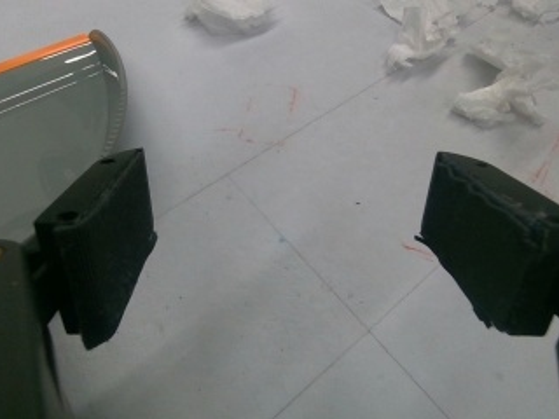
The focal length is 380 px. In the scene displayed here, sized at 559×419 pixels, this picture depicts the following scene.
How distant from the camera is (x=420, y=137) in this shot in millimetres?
197

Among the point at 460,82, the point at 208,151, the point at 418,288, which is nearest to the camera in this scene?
the point at 418,288

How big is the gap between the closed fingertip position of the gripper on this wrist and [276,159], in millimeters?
82

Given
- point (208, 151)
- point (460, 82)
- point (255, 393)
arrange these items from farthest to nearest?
point (460, 82) → point (208, 151) → point (255, 393)

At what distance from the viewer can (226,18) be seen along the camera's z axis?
0.742ft

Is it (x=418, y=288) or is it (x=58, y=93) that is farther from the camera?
(x=58, y=93)

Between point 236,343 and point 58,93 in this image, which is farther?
point 58,93

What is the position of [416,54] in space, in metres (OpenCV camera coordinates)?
(0.080, -0.091, 0.225)

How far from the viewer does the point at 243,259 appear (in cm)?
16.0

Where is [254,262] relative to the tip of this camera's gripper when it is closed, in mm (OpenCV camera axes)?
(-11, 27, 51)

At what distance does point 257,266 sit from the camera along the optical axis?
0.519ft

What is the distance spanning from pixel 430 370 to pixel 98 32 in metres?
0.233

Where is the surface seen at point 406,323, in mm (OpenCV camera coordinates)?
(49, 44, 148)

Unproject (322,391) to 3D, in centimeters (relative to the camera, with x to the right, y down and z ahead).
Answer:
(1.5, 6.5, 13.5)

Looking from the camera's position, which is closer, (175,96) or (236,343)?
(236,343)

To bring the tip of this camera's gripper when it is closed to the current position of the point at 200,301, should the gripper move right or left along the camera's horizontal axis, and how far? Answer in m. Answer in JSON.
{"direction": "left", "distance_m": 0.032}

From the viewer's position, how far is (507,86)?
20.3 centimetres

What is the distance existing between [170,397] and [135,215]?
74 mm

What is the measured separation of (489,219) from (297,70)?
0.163m

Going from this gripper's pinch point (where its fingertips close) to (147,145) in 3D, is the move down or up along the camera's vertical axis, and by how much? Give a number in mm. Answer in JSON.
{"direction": "up", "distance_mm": 28}

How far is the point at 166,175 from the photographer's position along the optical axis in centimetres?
18.0

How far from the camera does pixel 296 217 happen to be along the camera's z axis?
17.1 centimetres

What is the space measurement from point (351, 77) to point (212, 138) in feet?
0.293

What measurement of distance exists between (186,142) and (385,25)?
152 millimetres

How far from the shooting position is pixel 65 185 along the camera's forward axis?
0.175m

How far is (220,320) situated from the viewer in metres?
0.146

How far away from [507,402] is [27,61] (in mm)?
282
